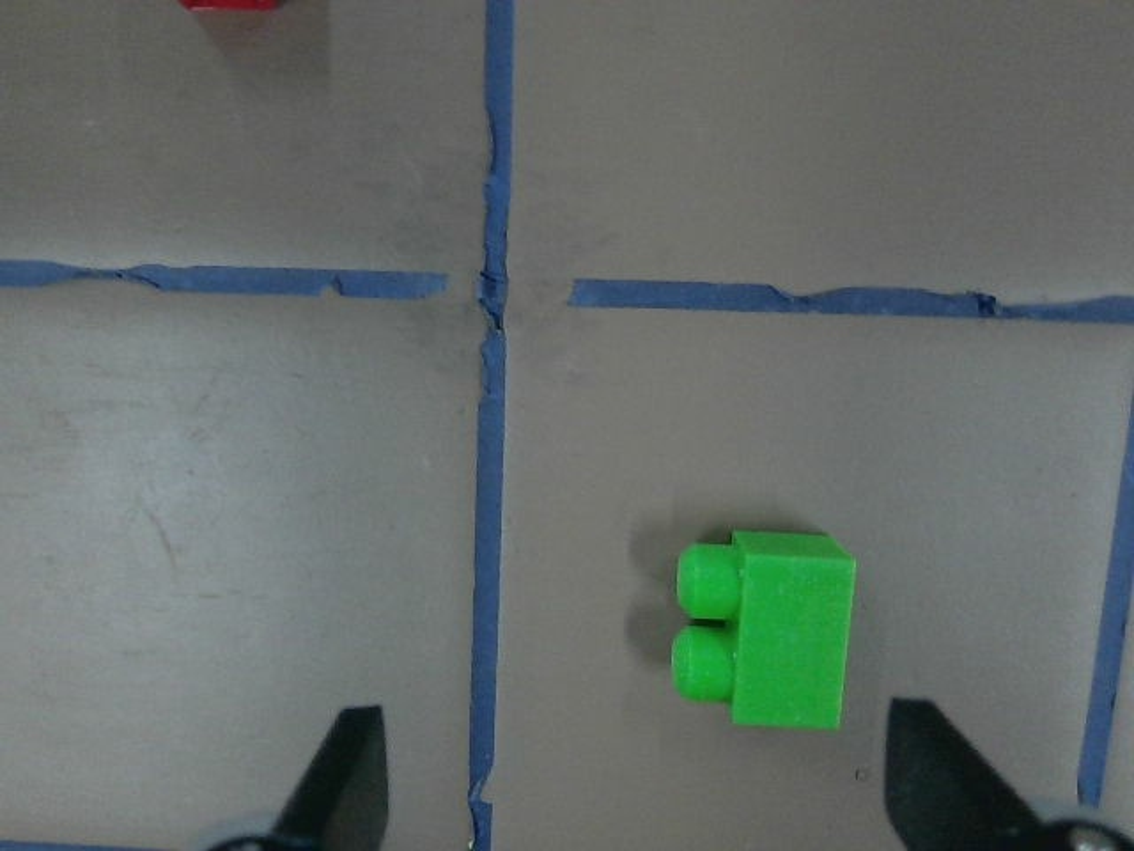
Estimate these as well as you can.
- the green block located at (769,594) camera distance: 28 cm
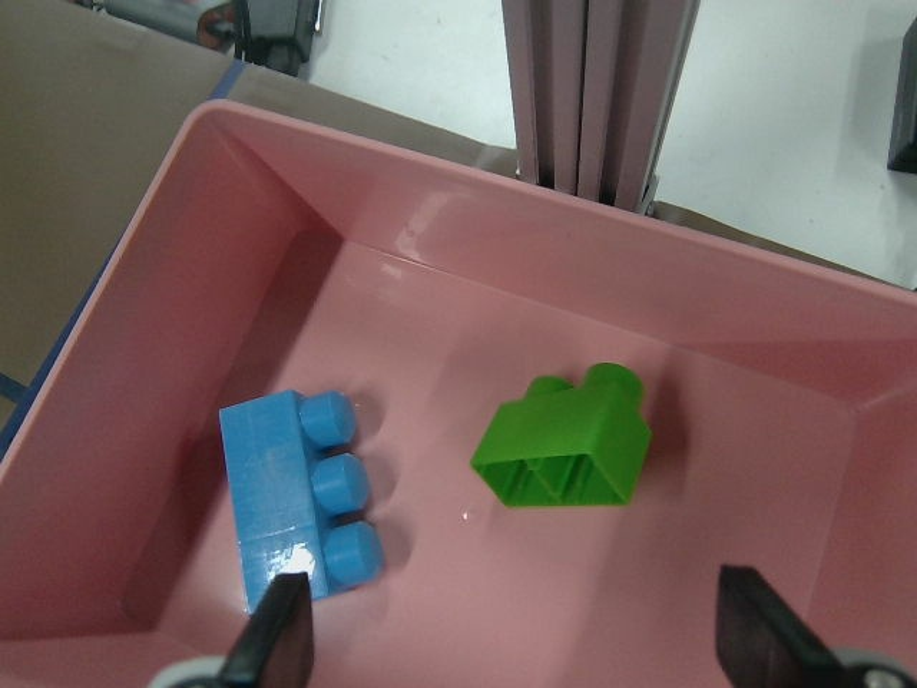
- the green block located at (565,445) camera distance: 27 cm
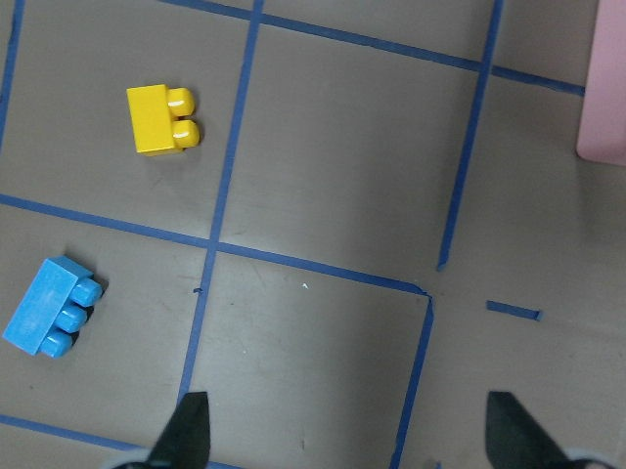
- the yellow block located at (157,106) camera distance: 44 cm
